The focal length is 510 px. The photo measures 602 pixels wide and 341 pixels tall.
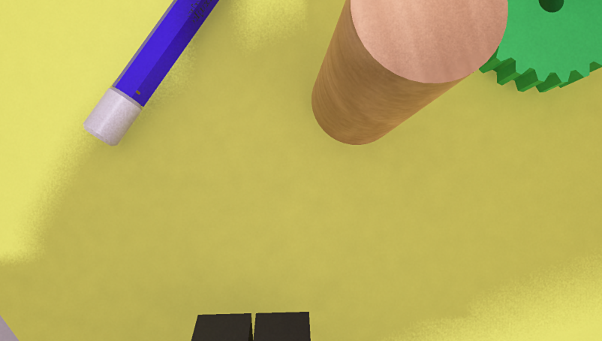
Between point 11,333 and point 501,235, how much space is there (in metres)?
0.133

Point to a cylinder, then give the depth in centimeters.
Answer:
[401,58], 7.8 centimeters

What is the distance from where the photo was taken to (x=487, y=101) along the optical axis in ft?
0.476

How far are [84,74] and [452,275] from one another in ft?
0.372

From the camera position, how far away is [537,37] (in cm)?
13.6

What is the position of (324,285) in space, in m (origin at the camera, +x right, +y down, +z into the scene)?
(0.006, 0.031, 0.137)

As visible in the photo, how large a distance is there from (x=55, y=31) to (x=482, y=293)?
0.445 feet

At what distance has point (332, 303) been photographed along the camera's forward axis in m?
0.136

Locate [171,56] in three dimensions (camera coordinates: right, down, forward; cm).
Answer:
(-3.4, -2.9, 13.3)

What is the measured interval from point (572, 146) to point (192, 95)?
4.25 inches

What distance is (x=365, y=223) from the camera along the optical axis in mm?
139

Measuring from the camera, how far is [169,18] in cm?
13.1

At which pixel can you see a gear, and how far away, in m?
(555,39), 0.136 m

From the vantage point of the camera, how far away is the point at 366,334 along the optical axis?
0.447 ft

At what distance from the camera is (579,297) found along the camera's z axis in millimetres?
141

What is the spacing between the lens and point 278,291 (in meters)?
0.136
